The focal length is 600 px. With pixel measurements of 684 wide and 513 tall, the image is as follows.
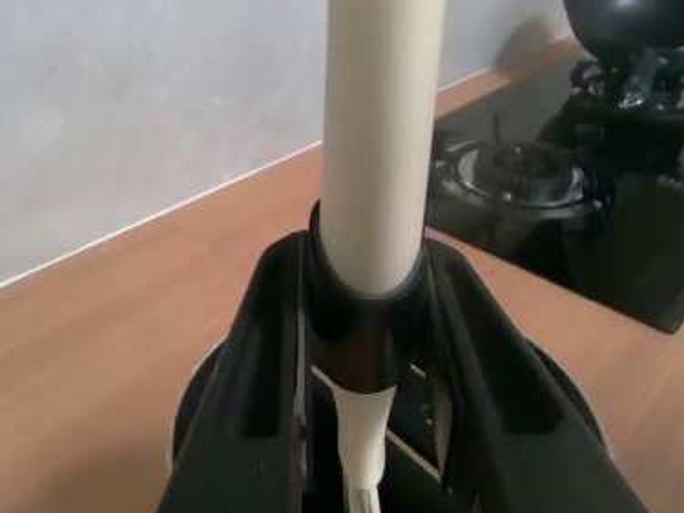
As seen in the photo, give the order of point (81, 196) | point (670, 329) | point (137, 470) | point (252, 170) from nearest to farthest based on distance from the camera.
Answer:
point (137, 470) < point (670, 329) < point (81, 196) < point (252, 170)

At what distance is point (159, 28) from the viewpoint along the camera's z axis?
629mm

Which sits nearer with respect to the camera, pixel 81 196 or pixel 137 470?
pixel 137 470

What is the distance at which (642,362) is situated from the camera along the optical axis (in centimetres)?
47.6

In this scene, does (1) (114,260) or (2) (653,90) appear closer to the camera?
(1) (114,260)

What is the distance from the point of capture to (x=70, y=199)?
0.628 meters

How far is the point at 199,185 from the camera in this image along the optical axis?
75.9 cm

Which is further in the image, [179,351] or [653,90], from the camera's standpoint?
[653,90]

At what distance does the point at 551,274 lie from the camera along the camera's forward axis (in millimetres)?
561

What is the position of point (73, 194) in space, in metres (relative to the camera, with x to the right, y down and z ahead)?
(-0.287, -0.066, 0.630)

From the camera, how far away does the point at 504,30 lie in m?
1.059

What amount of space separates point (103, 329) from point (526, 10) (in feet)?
3.075

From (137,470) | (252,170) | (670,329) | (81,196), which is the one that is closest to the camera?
(137,470)

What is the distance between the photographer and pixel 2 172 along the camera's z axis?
0.562 metres

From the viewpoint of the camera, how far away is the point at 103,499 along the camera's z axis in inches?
15.12

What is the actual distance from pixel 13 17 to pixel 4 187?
15.6 cm

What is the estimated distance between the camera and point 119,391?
468 mm

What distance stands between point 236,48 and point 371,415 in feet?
2.181

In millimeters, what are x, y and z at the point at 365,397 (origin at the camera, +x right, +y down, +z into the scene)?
(5, 30, 125)

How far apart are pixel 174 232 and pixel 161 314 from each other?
0.156 metres

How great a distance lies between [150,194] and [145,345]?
250mm

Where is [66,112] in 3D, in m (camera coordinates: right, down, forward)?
(-0.274, -0.143, 0.588)

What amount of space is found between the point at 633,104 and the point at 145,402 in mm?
734
